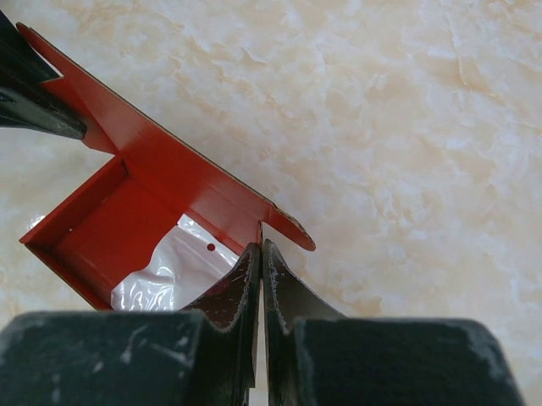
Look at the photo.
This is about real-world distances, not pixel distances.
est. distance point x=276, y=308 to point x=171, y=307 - 152 millimetres
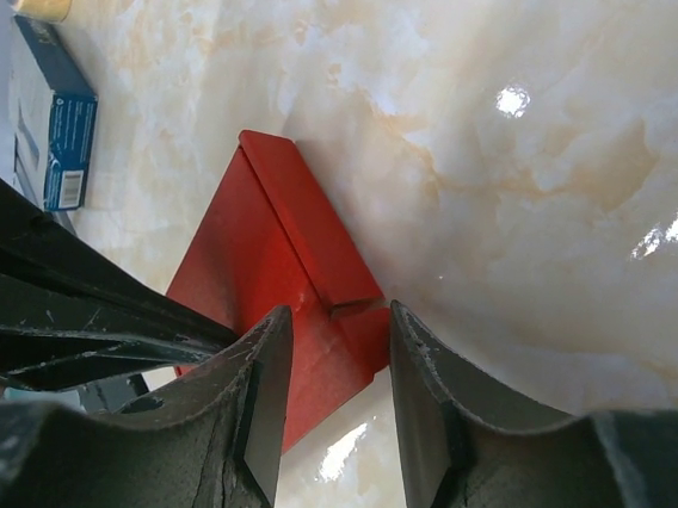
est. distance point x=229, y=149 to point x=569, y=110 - 168 millimetres
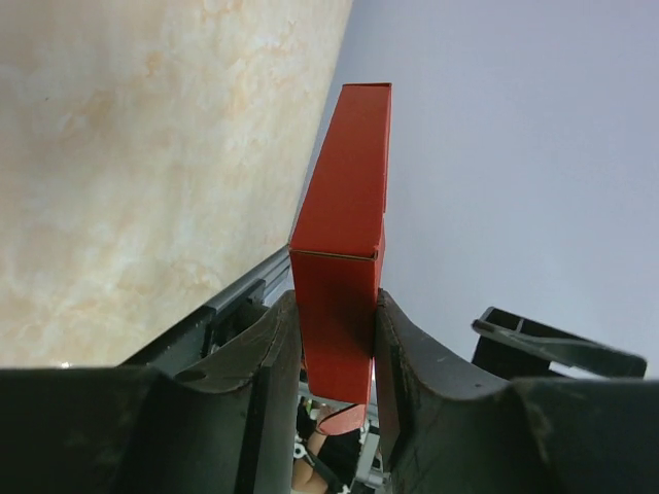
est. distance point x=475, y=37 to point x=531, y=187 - 289 millimetres
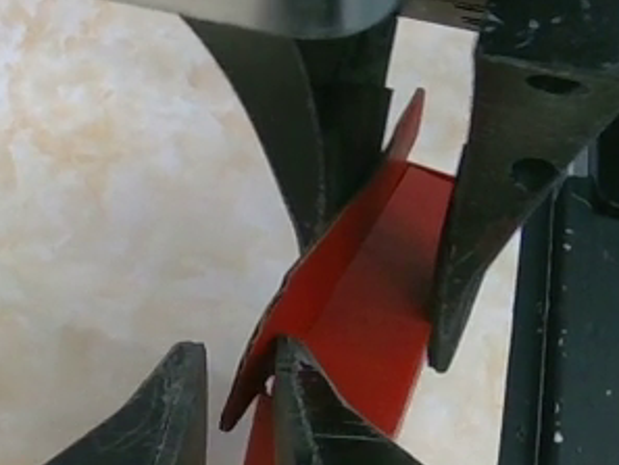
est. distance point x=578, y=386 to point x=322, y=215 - 207 millimetres
